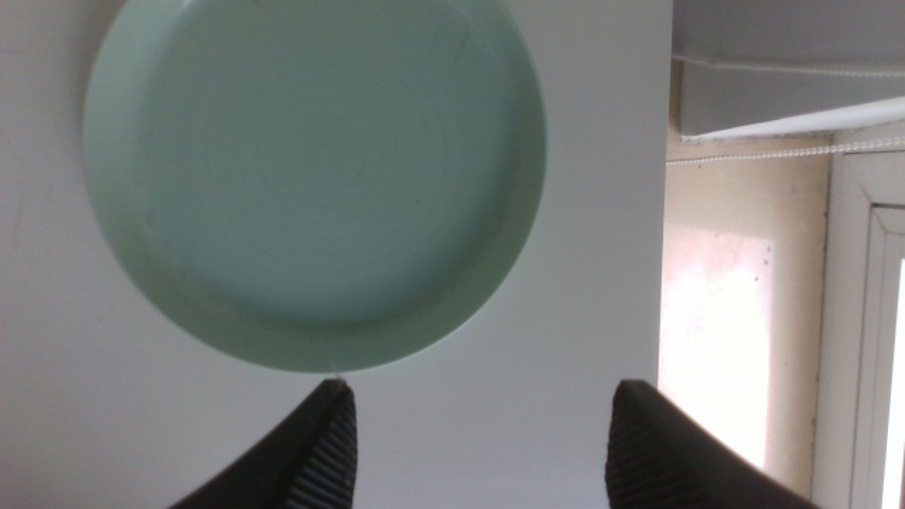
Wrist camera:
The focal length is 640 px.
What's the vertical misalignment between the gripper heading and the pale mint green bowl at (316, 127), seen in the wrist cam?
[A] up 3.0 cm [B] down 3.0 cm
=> [A] up 3.0 cm
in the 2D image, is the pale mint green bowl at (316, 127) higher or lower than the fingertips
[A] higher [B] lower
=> [A] higher
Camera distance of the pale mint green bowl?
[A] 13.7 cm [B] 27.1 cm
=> [B] 27.1 cm
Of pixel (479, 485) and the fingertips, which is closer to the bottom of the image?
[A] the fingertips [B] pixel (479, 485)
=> [B] pixel (479, 485)
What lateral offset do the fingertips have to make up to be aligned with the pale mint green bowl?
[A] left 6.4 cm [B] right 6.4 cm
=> [A] left 6.4 cm
